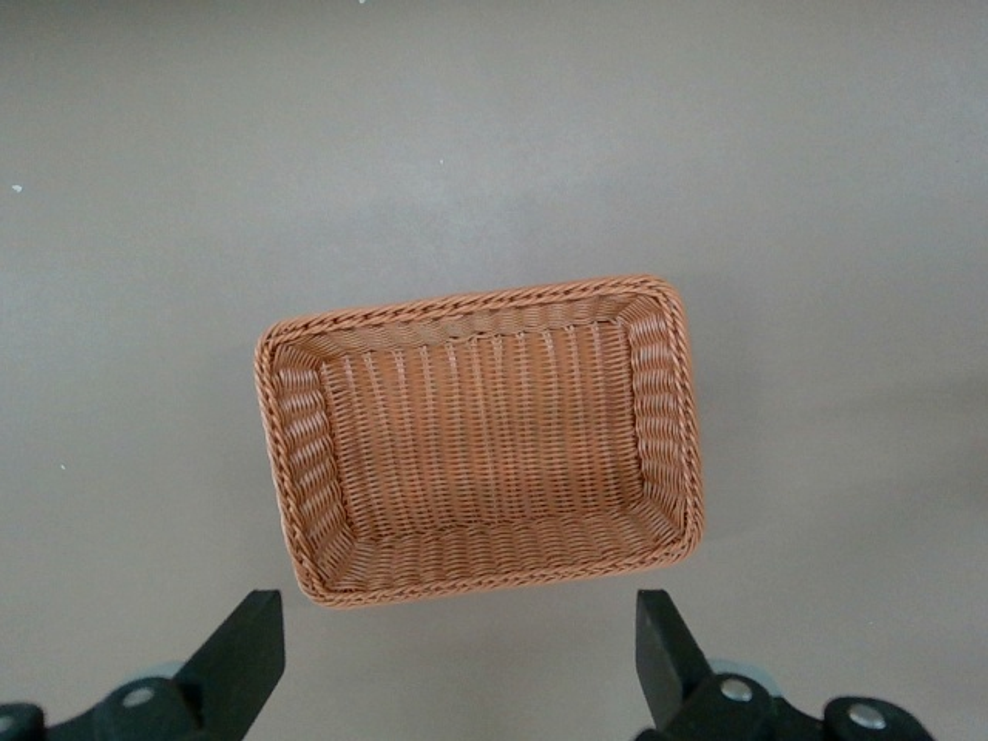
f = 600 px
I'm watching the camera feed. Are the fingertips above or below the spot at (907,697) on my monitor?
The fingertips appear above the spot at (907,697) in the shot.
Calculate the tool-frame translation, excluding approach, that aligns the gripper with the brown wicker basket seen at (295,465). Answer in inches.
Go 6.2 in left and 1.5 in down.
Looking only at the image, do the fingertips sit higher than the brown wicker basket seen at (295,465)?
No.
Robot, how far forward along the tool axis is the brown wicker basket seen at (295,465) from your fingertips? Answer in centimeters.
Close to 32.3 cm.
